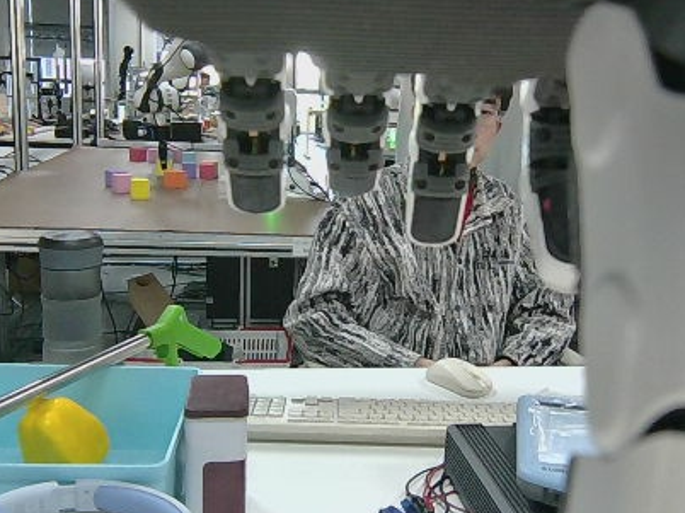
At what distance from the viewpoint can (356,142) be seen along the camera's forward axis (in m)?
0.208

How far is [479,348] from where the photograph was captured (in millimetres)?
1619

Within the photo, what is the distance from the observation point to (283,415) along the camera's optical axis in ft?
3.278

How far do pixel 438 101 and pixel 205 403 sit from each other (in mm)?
606

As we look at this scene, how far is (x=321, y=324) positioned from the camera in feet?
5.177

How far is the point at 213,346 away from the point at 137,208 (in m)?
1.636

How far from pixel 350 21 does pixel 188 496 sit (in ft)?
2.322

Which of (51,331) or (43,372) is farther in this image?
(51,331)

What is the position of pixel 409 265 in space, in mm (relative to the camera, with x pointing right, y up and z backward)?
(141, -18, -1646)

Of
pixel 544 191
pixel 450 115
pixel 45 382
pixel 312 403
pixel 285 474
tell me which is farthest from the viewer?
pixel 312 403

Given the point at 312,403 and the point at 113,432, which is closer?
the point at 113,432

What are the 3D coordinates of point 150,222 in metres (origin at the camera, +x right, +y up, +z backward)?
(-0.575, 0.102, -2.388)

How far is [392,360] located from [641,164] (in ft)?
4.863

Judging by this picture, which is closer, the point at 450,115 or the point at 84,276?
the point at 450,115

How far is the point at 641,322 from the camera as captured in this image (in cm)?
7.4

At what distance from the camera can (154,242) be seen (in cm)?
222.6

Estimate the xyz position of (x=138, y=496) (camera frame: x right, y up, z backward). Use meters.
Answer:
(-0.169, -0.200, -0.658)

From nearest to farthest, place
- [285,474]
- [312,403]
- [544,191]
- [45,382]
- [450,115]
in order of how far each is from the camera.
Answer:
[544,191], [450,115], [45,382], [285,474], [312,403]

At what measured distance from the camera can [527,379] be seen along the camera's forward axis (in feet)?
3.934

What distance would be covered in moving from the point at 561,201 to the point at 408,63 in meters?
0.071

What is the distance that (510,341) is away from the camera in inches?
64.39

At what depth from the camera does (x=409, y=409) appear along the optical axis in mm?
1026

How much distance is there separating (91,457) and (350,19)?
0.800 meters
